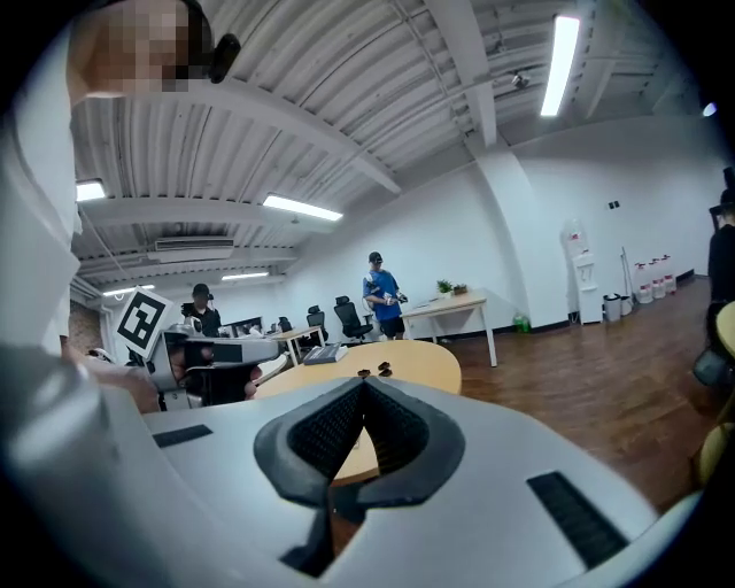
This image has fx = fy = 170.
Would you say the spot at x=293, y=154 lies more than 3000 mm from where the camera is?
No.
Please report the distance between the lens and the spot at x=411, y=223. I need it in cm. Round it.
Around 281 cm.
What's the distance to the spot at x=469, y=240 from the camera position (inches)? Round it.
Around 92 in.
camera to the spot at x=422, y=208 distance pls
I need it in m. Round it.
Around 2.66 m.
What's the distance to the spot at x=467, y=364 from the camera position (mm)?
Around 1766 mm.
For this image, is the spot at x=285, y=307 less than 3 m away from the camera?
No.
